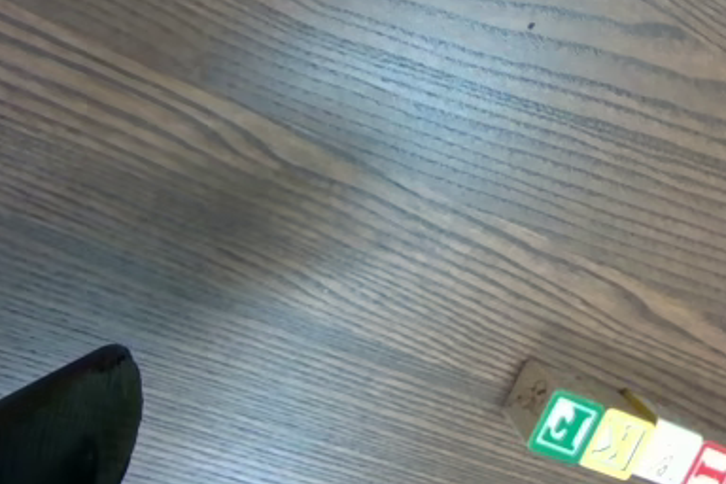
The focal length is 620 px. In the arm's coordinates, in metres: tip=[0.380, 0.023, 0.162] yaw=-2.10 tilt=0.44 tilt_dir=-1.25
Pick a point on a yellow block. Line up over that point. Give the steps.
Yellow block: at (621, 441)
Where the gripper would land: (328, 196)
Gap right in the picture ≈ 0.128 m
Gap up in the picture ≈ -0.115 m
Picture right, in the arm's axes = (cos(yaw), sin(yaw)) = (cos(-2.10), sin(-2.10)) = (-0.505, -0.863)
Picture up, in the arm's axes = (-sin(yaw), cos(yaw)) = (0.863, -0.505)
Move = gap right × picture right + gap up × picture up = 0.128 × (-0.505, -0.863) + (-0.115) × (0.863, -0.505) = (-0.164, -0.052) m
Target = tip + move = (0.380, 0.023) + (-0.164, -0.052) = (0.216, -0.029) m
Distance to move = √((-0.164)² + (-0.052)²) = 0.172 m
Lined up to begin with (within 0.02 m)? 0.172 ≥ 0.02, so no
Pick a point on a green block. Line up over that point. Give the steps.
Green block: at (573, 413)
Where the gripper would land: (328, 196)
Gap right in the picture ≈ 0.102 m
Gap up in the picture ≈ -0.098 m
Picture right, in the arm's axes = (cos(yaw), sin(yaw)) = (cos(-2.10), sin(-2.10)) = (-0.505, -0.863)
Picture up, in the arm's axes = (-sin(yaw), cos(yaw)) = (0.863, -0.505)
Move = gap right × picture right + gap up × picture up = 0.102 × (-0.505, -0.863) + (-0.098) × (0.863, -0.505) = (-0.136, -0.039) m
Target = tip + move = (0.380, 0.023) + (-0.136, -0.039) = (0.244, -0.016) m
Distance to move = √((-0.136)² + (-0.039)²) = 0.141 m
Lined up to begin with (within 0.02 m)? 0.141 ≥ 0.02, so no
